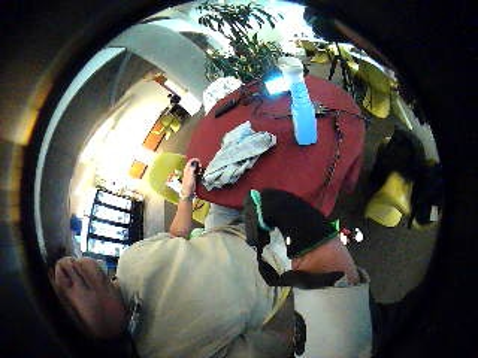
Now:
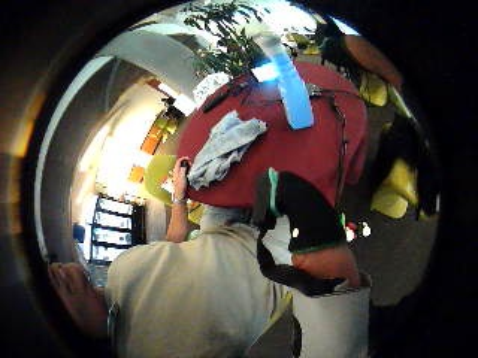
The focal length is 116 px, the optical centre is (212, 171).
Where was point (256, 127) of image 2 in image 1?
[268, 140]
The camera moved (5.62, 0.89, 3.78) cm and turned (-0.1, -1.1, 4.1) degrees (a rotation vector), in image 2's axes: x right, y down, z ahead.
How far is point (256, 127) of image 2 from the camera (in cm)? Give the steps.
Match in image 1: (268, 140)
Lens distortion: too large to triangulate
Estimated depth: about 32.8 cm
